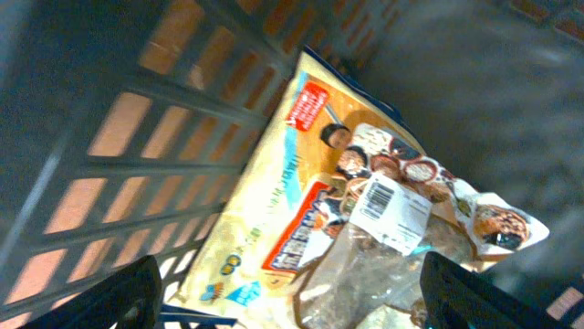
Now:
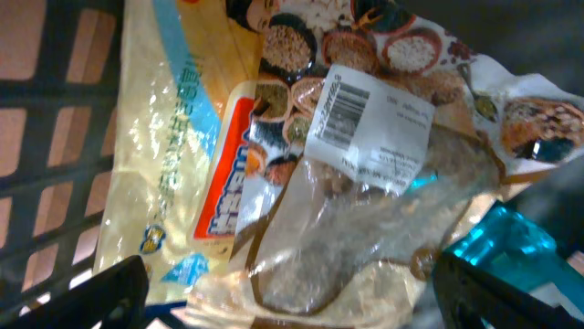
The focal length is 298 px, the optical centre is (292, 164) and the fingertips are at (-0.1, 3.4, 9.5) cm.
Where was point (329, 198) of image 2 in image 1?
[362, 251]
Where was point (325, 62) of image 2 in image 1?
[370, 170]
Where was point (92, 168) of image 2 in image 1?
[210, 210]
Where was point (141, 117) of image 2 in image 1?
[256, 185]
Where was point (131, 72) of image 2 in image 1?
[260, 161]
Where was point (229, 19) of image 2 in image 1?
[321, 140]
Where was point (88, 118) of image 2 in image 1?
[220, 180]
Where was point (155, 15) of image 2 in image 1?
[283, 134]
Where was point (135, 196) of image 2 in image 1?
[230, 233]
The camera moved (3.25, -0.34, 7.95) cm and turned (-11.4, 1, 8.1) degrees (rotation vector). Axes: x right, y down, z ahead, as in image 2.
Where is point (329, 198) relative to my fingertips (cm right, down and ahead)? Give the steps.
Same point in image 1: (362, 251)
Lens distortion: small
Without the rotation = (362, 251) rotated by (11.4, -1, -8.1) degrees = (361, 180)
Parallax in x = 361 − 329 = 32 px
Pixels from centre = 361 − 292 = 69 px
Depth = (focal length × move right − pixels from centre × move ahead) ÷ parallax = (298 × 3.25 − 69 × 7.95) ÷ 32 = (968.5 − 548.55) ÷ 32 = 419.95 ÷ 32 = 13.1 cm
Right of the camera = (x − centre x) × depth ÷ focal length = (329 − 292) × 13.1 ÷ 298 = 1.6 cm
Down from the camera = (y − centre y) × depth ÷ focal length = (198 − 164) × 13.1 ÷ 298 = 1.5 cm
Offset = (right, down, depth) − fingertips = (1.6, 1.5, 13.1) − (-0.1, 3.4, 9.5) = (1.7, -1.9, 3.6) cm
Between the fingers? no
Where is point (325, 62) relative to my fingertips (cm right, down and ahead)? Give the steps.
Same point in image 1: (370, 170)
Lens distortion: small
Without the rotation = (370, 170) rotated by (11.4, -1, -8.1) degrees = (362, 99)
Parallax in x = 362 − 325 = 37 px
Pixels from centre = 362 − 292 = 70 px
Depth = (focal length × move right − pixels from centre × move ahead) ÷ parallax = (298 × 3.25 − 70 × 7.95) ÷ 37 = (968.5 − 556.5) ÷ 37 = 412 ÷ 37 = 11.1 cm
Right of the camera = (x − centre x) × depth ÷ focal length = (325 − 292) × 11.1 ÷ 298 = 1.2 cm
Down from the camera = (y − centre y) × depth ÷ focal length = (62 − 164) × 11.1 ÷ 298 = -3.8 cm
Offset = (right, down, depth) − fingertips = (1.2, -3.8, 11.1) − (-0.1, 3.4, 9.5) = (1.3, -7.2, 1.6) cm
Between the fingers? no
